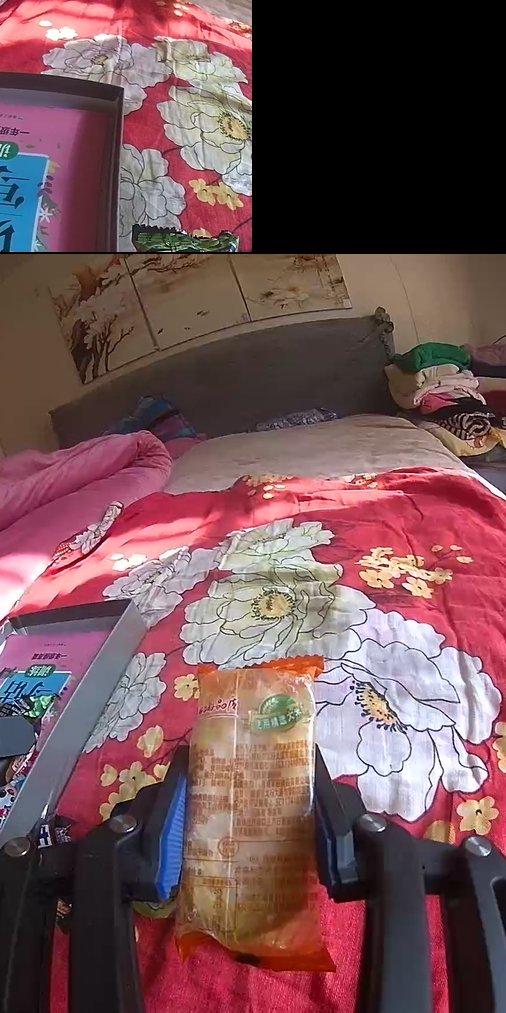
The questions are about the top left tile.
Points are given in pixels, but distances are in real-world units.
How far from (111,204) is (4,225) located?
0.279 ft

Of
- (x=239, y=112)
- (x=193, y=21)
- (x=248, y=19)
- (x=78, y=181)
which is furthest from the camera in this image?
(x=248, y=19)

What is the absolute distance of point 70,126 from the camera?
0.26 metres

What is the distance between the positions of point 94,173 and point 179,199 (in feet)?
0.25

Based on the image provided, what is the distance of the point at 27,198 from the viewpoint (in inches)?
8.03

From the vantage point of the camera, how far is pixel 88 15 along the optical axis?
447mm

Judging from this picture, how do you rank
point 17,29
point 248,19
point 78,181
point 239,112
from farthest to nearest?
point 248,19 → point 17,29 → point 239,112 → point 78,181

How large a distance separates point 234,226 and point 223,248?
0.12 metres

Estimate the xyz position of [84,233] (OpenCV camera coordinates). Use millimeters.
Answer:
(-33, 76, 192)

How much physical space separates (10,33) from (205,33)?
33.8 centimetres

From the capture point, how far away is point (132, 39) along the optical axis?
1.321 feet

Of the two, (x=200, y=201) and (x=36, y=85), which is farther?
(x=36, y=85)

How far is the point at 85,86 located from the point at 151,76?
0.315 feet

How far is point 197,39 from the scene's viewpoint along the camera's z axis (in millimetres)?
474

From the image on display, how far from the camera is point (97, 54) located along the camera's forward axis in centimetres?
36.1

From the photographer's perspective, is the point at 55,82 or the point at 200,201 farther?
the point at 55,82

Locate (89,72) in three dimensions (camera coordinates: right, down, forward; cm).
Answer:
(-4.6, -6.6, 33.0)

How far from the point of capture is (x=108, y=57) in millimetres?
355

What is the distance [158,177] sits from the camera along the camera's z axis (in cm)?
23.9

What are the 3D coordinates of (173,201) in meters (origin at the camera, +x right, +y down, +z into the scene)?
(0.040, 0.063, 0.222)

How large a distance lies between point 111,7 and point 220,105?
0.30m

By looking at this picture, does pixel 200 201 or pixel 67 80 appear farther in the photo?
pixel 67 80

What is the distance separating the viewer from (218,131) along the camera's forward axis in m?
0.29
